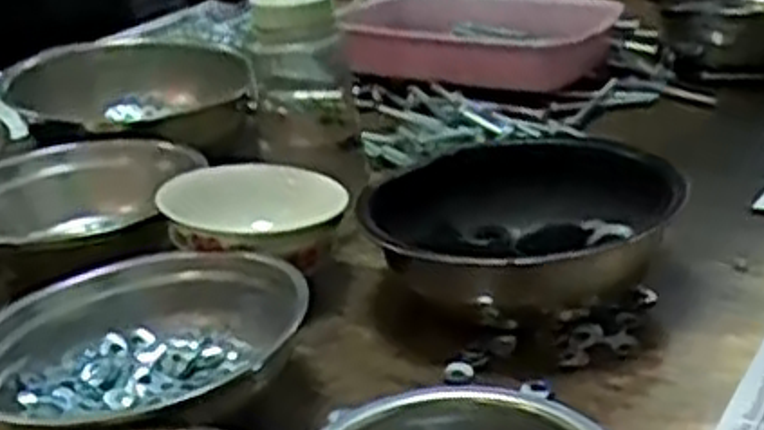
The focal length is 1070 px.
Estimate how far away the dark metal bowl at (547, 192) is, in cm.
80.5
